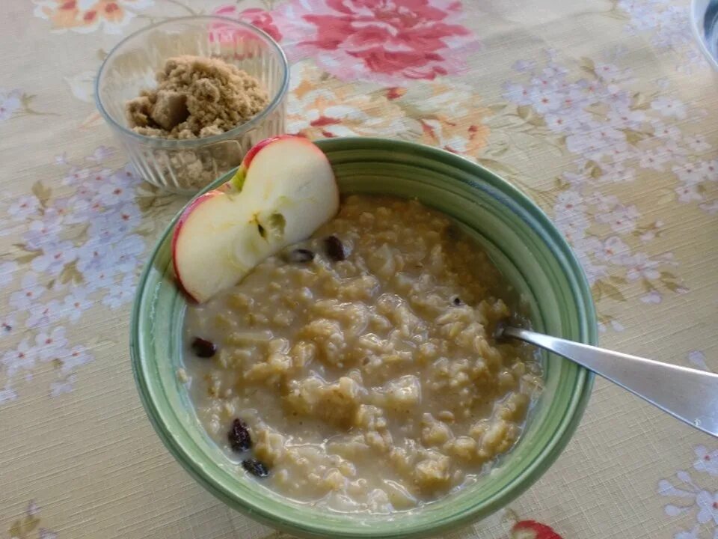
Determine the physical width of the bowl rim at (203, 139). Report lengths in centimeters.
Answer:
8.5 centimeters
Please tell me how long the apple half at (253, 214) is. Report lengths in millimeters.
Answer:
73 millimeters
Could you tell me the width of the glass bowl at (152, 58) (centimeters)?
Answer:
8.6 centimeters
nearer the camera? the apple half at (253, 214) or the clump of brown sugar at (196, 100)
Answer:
the apple half
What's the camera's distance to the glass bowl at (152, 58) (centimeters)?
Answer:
51.1 centimeters
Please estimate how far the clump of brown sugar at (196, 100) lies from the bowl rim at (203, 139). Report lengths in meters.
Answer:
0.025 meters
